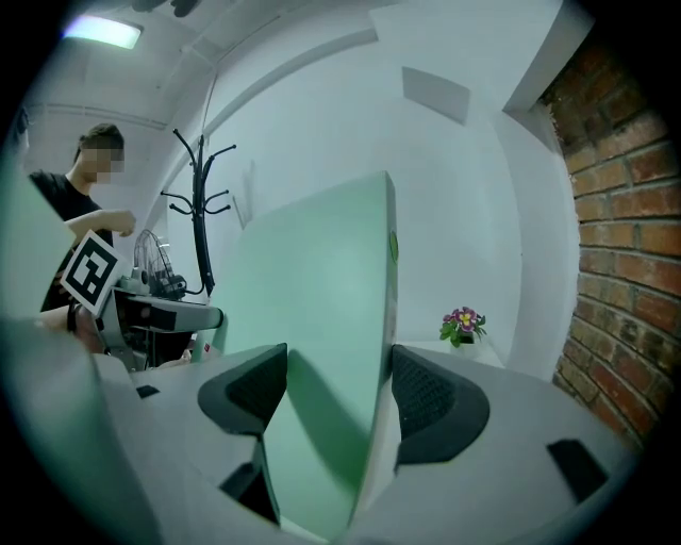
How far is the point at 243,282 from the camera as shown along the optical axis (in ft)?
0.449

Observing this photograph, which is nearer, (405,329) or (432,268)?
(432,268)

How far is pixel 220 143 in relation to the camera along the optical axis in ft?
2.397

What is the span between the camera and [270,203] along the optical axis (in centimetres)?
64.5

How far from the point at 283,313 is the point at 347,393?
0.067 metres

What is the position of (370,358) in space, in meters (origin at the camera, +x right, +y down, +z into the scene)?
(0.016, 0.047, 0.078)

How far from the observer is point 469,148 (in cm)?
35.9

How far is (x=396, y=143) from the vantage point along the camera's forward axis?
0.441 m

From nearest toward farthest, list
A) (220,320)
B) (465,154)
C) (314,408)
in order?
(314,408) < (220,320) < (465,154)

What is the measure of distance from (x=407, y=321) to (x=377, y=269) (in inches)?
19.66

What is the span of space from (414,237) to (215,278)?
111.5 centimetres

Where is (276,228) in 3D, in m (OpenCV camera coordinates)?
(-0.060, -0.039, 0.144)

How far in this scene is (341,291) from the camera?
10.2cm

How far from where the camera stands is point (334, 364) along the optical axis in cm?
8.4

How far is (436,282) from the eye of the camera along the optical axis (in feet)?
1.535

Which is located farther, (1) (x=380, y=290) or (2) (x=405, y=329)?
(2) (x=405, y=329)

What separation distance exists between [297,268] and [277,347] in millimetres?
57

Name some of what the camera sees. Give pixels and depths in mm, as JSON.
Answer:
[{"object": "folder", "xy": [318, 310], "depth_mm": 102}]
